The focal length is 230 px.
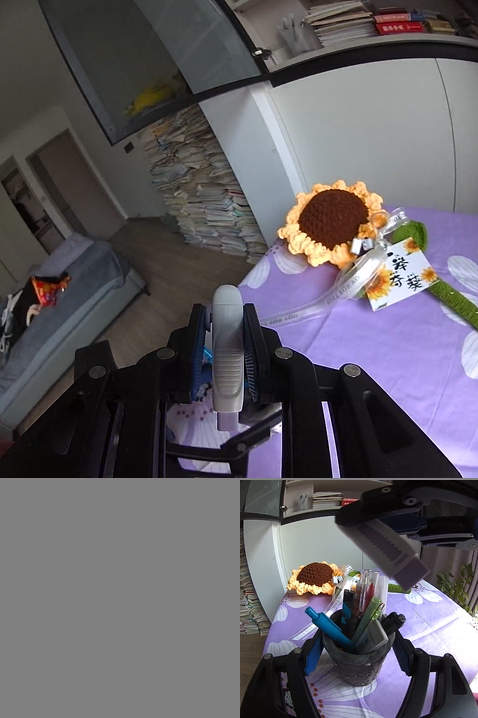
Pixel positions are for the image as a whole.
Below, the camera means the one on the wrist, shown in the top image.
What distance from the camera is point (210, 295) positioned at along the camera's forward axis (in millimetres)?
1241

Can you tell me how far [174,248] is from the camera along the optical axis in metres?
1.92

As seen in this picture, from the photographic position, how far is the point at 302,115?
59.9cm

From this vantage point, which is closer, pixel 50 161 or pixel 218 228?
pixel 218 228

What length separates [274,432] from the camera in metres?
0.19

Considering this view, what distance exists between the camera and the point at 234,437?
4.81 inches

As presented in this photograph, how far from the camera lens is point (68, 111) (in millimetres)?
2523

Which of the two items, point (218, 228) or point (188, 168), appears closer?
point (188, 168)

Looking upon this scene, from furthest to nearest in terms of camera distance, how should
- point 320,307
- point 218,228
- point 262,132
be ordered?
point 218,228 > point 262,132 > point 320,307

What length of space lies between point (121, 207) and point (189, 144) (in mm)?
3094

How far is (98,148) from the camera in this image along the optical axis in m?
2.64

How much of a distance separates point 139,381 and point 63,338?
1.55m

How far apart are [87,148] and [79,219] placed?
1.22 meters

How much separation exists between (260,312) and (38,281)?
1.53 meters

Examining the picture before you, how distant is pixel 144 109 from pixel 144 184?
7.414 ft

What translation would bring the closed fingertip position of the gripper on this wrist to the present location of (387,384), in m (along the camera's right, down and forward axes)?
(0.181, 0.115, 0.049)

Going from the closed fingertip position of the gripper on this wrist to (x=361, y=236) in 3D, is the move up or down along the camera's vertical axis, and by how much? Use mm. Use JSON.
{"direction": "up", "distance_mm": 50}

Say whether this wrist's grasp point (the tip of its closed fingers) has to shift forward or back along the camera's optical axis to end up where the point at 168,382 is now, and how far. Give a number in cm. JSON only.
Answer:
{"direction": "back", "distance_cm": 6.0}

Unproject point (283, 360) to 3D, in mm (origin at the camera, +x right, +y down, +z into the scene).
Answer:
(17, 44, 74)

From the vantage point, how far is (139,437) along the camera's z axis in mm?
37

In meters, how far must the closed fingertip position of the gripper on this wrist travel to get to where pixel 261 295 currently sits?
0.26

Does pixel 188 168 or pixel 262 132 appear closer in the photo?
pixel 262 132

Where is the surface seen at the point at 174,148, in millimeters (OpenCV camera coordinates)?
(-346, -503, 1143)

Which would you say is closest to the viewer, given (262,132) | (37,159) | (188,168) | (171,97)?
(171,97)

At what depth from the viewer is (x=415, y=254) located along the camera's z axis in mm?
257

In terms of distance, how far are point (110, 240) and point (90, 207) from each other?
0.69 meters

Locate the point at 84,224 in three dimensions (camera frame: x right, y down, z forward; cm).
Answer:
(-258.4, -28.1, 316.2)
